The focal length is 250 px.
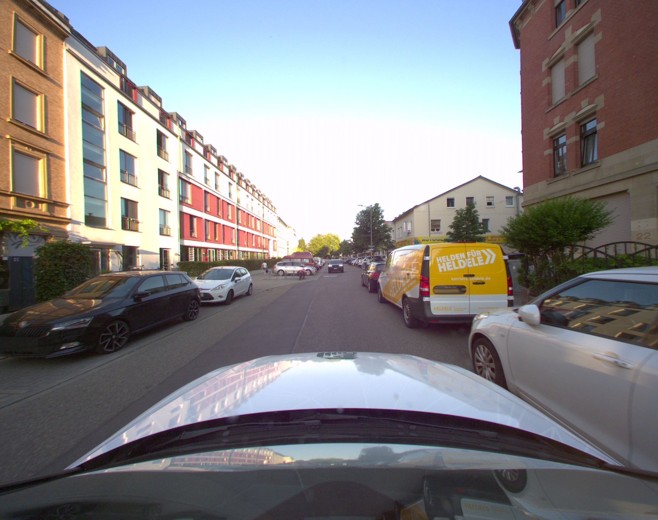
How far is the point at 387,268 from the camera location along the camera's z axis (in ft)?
25.7

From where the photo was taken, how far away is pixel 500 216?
32.6 metres

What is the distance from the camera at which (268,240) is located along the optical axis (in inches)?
2457

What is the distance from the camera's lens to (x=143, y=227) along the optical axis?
20.2 m

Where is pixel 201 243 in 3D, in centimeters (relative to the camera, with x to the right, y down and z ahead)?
(-1564, -177, 2923)

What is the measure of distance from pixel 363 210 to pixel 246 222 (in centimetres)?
2168

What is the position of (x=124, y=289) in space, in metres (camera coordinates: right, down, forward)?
(-5.25, 0.77, 6.19)

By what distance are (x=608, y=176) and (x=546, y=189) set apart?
9.79ft

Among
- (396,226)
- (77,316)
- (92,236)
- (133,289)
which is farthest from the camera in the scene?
(396,226)

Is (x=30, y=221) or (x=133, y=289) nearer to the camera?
(x=133, y=289)

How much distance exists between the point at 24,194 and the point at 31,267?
24.5 ft

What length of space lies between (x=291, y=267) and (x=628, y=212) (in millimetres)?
22312

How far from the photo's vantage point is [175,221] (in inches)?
954

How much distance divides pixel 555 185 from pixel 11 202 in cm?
2699

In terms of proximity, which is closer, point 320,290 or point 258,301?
point 258,301

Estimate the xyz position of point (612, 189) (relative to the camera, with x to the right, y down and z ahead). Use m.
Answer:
(11.29, -2.77, 9.97)

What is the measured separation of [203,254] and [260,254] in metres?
23.0

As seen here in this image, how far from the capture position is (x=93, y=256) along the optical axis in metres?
8.86

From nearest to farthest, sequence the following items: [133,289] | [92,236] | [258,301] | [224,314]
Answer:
[133,289] < [224,314] < [258,301] < [92,236]

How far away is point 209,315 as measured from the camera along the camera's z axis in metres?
7.85

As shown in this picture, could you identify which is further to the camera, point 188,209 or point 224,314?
point 188,209

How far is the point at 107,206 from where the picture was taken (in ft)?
56.0

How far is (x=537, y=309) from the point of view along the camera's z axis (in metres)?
2.29
